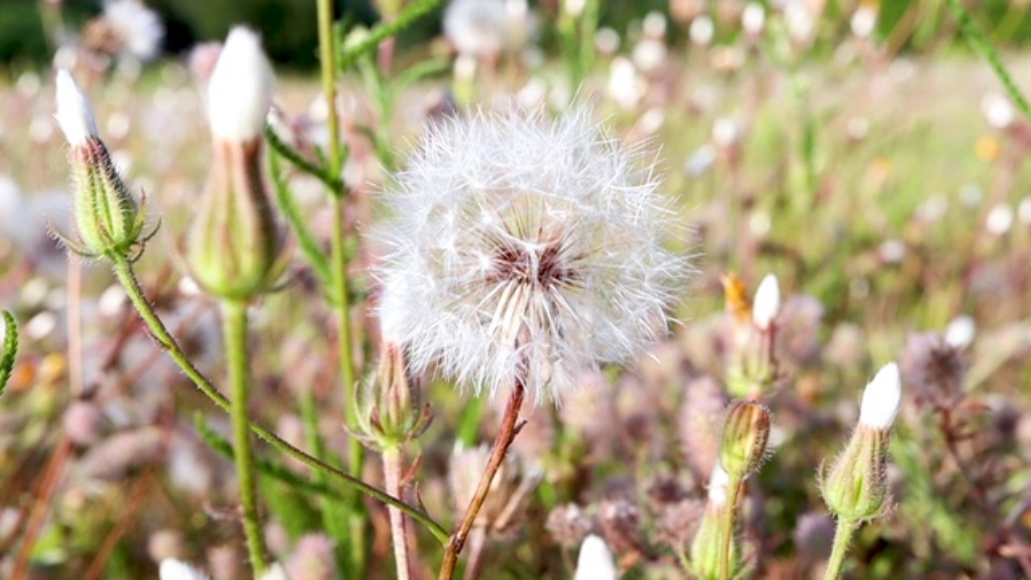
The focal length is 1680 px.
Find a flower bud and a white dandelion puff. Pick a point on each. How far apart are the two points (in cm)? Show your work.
Flower bud: at (236, 179), depth ≈ 17.4 cm
White dandelion puff: at (524, 252), depth ≈ 20.5 cm
Offset across the image ≈ 3.1 cm
Depth offset = 20.5 - 17.4 = 3.1 cm
Total distance = √(offset across the image² + depth offset²) = √(3.1² + 3.1²) = 4.4 cm
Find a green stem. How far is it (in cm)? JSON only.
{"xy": [224, 405], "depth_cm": 19.2}
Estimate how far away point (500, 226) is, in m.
0.208
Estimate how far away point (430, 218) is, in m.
0.212
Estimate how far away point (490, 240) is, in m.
0.209
